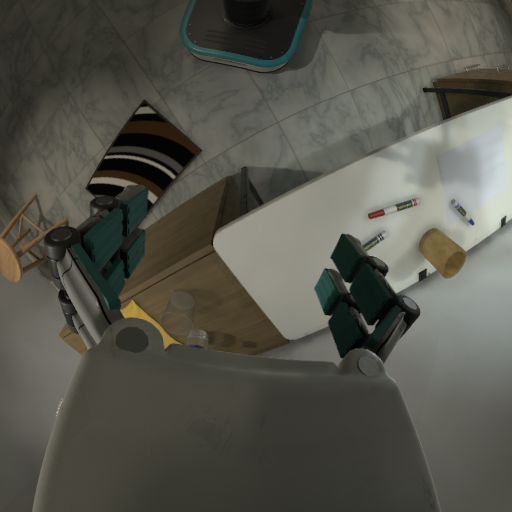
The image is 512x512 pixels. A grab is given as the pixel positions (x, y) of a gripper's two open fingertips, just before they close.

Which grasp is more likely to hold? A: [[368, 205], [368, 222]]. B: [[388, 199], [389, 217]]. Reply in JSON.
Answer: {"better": "B", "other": "off_balance"}

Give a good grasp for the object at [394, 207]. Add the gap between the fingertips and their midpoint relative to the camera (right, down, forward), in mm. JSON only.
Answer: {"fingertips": [[385, 197], [400, 215]], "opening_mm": 68, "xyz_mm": [309, -110, 475]}

